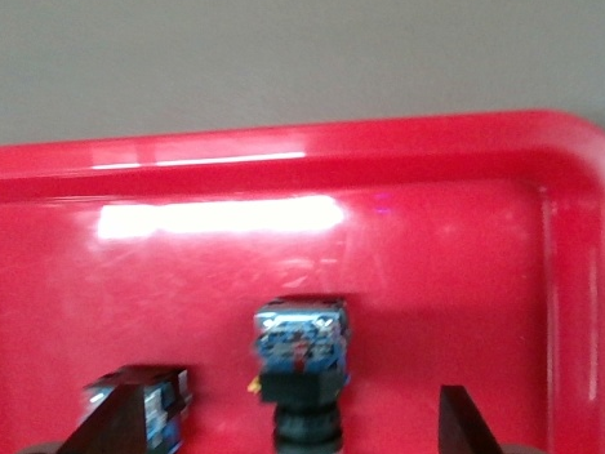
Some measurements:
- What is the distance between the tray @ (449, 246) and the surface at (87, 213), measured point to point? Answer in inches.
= 6.5
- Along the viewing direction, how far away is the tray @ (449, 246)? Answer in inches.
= 8.2
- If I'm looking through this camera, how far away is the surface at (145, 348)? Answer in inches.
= 9.4
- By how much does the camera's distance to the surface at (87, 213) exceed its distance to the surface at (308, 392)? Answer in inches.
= 1.8
